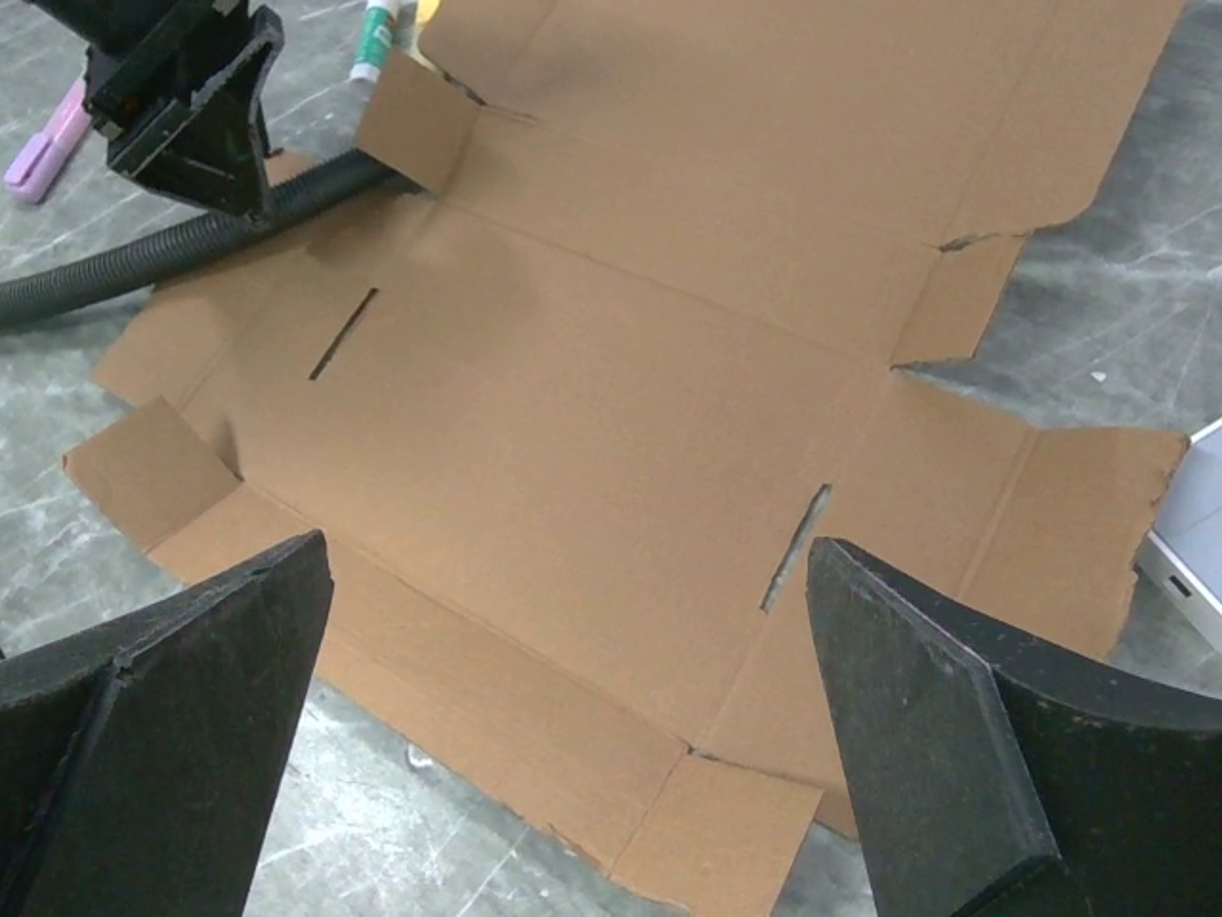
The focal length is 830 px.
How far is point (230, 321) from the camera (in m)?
0.456
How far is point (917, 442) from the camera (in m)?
0.346
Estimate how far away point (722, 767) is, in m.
0.307
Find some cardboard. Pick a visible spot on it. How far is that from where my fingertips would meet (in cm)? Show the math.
Where the fingertips would meet: pixel (567, 559), depth ≈ 14.9 cm
Cardboard: pixel (541, 377), depth ≈ 39.7 cm
Forward = object depth - fingertip depth = 39.7 - 14.9 = 24.8 cm
Right of the fingertips ≈ -2.2 cm
Down from the fingertips ≈ -5.6 cm
Distance = √(forward² + right² + down²) = √(24.8² + (-2.2)² + (-5.6)²) = 25.5 cm
